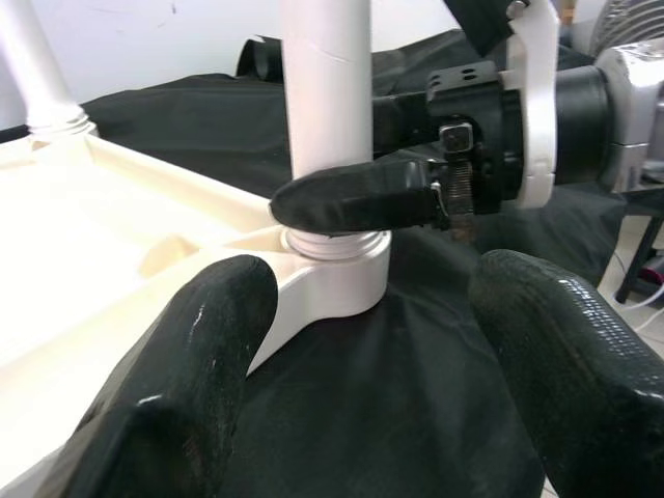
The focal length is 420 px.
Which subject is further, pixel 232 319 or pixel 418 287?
pixel 418 287

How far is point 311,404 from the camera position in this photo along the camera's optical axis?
168 millimetres

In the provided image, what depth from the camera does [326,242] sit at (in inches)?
7.20

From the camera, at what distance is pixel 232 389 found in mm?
73

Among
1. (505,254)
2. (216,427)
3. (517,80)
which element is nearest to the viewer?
(216,427)

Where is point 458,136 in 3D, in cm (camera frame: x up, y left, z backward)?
(4.0, -4.3, -15.2)

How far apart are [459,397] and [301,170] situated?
11.4cm

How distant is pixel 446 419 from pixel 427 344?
0.122 ft

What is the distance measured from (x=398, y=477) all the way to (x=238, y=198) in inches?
6.52

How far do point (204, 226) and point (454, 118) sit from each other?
15.9 centimetres

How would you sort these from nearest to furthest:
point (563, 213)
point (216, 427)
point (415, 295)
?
1. point (216, 427)
2. point (415, 295)
3. point (563, 213)

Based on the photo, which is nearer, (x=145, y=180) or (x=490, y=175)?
(x=490, y=175)

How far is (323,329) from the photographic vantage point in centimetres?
20.1

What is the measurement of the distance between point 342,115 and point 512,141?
6.3 cm

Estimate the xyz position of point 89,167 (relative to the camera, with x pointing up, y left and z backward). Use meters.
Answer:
(0.065, 0.201, -0.337)

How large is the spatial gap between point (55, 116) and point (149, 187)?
5.31 inches

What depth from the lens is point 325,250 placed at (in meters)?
0.184

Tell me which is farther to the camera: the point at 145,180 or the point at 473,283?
the point at 145,180

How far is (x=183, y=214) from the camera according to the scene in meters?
0.265

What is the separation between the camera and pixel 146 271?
0.704 ft

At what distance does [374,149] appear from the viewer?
0.646ft

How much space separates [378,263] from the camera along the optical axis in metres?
0.197

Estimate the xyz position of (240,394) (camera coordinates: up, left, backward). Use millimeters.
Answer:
(-28, 19, -80)
